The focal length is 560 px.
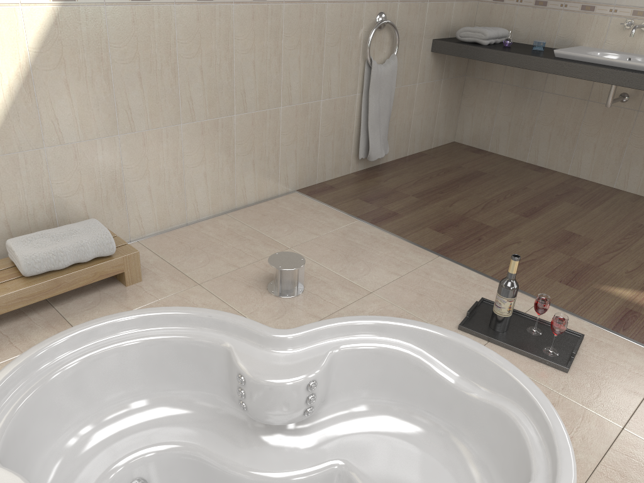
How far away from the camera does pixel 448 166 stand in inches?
149

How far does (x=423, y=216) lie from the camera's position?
9.91ft

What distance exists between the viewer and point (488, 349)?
1.97 meters

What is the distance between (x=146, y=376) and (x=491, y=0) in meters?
3.31

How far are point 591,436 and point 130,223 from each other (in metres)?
2.00

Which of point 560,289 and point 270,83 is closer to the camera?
point 560,289

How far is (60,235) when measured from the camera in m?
2.10

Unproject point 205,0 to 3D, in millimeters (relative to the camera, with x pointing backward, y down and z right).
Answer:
(-2402, -1039, -500)

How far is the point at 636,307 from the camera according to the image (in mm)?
2319

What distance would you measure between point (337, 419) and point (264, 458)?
1.03 ft

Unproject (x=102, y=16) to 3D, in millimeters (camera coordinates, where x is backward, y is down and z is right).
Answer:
(-2118, -856, -835)

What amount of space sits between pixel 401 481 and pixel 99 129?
5.85 feet

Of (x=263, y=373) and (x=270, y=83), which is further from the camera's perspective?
(x=270, y=83)

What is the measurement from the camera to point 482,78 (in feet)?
13.2

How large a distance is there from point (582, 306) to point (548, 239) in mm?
622

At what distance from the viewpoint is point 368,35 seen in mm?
3212

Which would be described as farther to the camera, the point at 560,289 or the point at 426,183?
the point at 426,183

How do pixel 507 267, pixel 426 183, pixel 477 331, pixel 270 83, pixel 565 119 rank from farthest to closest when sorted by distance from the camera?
pixel 565 119 > pixel 426 183 > pixel 270 83 > pixel 507 267 > pixel 477 331

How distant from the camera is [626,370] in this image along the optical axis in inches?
76.4

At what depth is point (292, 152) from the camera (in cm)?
311

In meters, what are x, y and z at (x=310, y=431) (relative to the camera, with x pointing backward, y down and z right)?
(-2.09, 0.71, -0.04)

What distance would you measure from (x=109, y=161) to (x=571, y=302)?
203 cm

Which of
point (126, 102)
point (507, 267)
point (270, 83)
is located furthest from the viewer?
point (270, 83)
